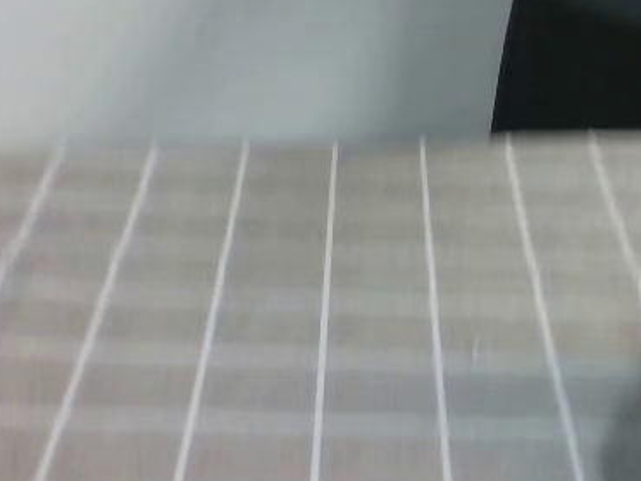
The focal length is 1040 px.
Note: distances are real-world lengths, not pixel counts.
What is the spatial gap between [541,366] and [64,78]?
1.520ft

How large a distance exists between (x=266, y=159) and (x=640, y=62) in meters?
0.234

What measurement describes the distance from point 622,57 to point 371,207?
0.205m

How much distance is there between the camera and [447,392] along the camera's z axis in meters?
0.413

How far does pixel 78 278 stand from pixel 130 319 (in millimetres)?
39

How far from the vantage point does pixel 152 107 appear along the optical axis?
0.790 m

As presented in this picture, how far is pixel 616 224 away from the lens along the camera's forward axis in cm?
51.8

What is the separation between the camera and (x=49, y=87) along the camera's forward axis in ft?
2.507

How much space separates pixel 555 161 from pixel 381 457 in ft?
0.813

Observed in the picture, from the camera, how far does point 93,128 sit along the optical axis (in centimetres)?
79.0

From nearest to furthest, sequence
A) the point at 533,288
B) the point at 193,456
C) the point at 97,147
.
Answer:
1. the point at 193,456
2. the point at 533,288
3. the point at 97,147

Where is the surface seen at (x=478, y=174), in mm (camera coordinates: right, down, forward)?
(84, -35, 555)

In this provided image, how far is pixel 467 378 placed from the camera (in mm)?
420

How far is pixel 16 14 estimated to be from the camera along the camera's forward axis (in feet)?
2.390

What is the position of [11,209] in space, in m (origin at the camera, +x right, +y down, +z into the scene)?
(-0.148, -0.015, 0.517)

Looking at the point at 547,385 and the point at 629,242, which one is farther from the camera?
the point at 629,242

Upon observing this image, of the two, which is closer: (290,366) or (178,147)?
(290,366)

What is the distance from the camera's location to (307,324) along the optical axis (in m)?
0.448

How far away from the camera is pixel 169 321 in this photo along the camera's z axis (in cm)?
44.8

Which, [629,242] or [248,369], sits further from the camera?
[629,242]

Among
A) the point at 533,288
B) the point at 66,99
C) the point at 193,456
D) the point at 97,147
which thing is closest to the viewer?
the point at 193,456

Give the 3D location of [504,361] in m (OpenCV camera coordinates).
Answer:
(0.076, 0.050, 0.429)
